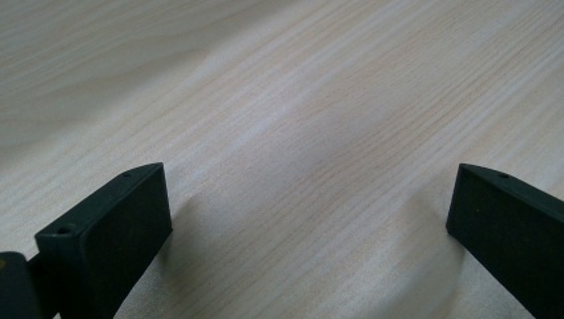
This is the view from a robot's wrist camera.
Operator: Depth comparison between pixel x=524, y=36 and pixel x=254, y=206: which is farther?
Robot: pixel x=524, y=36
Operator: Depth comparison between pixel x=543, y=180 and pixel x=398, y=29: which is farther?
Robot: pixel x=398, y=29
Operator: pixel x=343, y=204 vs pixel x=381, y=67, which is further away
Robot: pixel x=381, y=67
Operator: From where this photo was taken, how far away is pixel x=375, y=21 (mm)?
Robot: 175 mm
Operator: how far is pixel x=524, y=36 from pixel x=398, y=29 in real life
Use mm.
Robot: 79 mm
